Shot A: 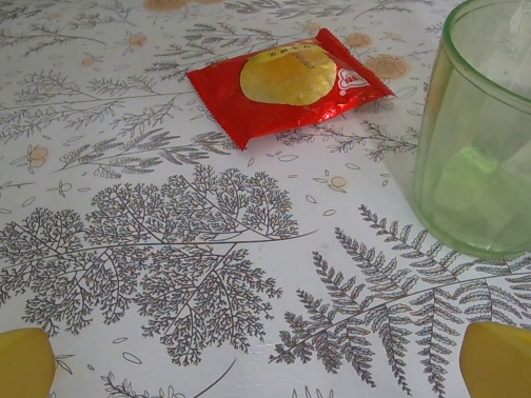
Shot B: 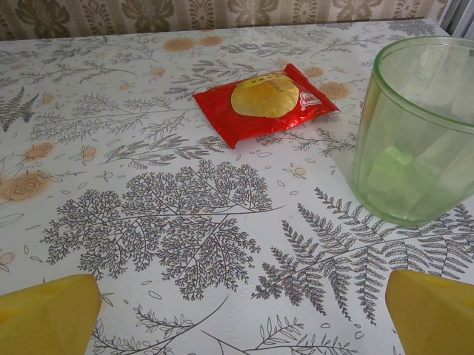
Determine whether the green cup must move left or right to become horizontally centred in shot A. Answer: left
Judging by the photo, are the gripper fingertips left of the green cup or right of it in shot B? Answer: left
